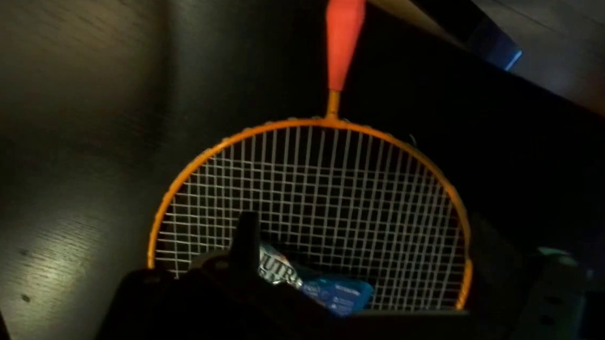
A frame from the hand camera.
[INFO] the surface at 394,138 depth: 31.2 cm.
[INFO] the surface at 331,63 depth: 28.6 cm.
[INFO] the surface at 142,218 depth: 34.5 cm.
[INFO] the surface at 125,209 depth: 34.1 cm.
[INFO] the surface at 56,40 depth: 29.6 cm.
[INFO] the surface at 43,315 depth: 37.4 cm.
